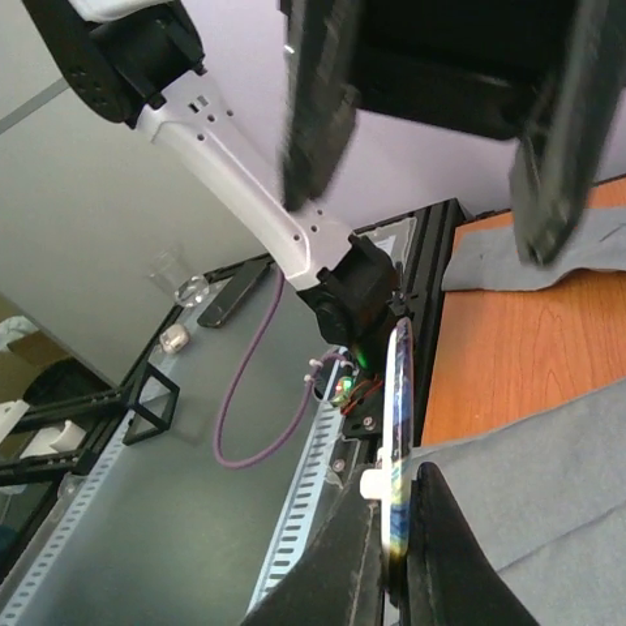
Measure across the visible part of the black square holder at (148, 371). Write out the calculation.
Physical size ~ 7.1 cm
Opposite edges: (126, 401), (173, 411)
Size in pixels = sqrt((173 - 126)**2 + (411 - 401)**2) = 48 px
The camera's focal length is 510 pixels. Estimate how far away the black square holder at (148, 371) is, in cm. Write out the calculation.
Distance = focal length * physical size / size in pixels = 510 * 7.1 / 48 = 75.4 cm
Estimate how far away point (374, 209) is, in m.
0.815
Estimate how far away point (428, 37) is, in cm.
14.3
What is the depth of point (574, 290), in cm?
52.2
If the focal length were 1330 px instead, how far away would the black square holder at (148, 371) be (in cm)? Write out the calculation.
Distance = focal length * physical size / size in pixels = 1330 * 7.1 / 48 = 196.7 cm
